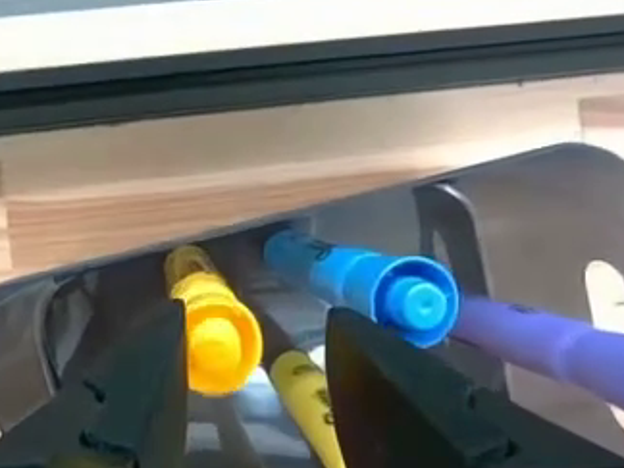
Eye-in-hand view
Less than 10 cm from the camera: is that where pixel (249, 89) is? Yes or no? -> No.
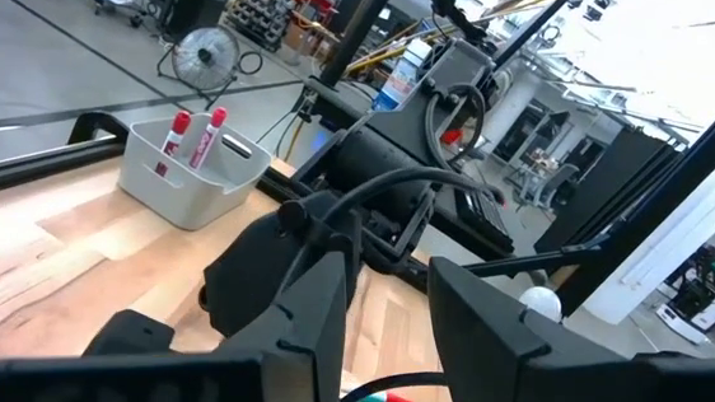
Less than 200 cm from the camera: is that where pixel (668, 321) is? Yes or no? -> No.
